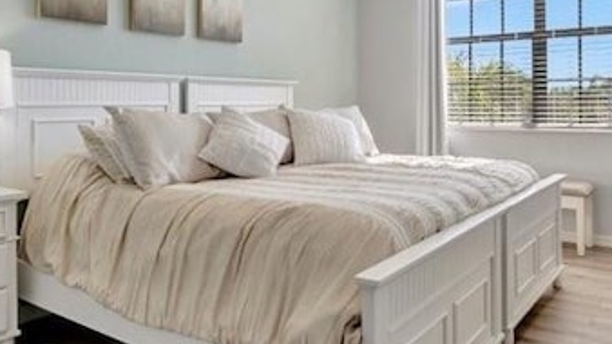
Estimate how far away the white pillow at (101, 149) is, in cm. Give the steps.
Edges: (92, 123), (118, 183)
True size ≈ 28.2 cm
Size in the image = √((118 - 92)² + (183 - 123)²) = 65 px
Focal length ≈ 550 px
Distance = focal length × true size / size in the image = 550 × 28.2 / 65 = 238.6 cm
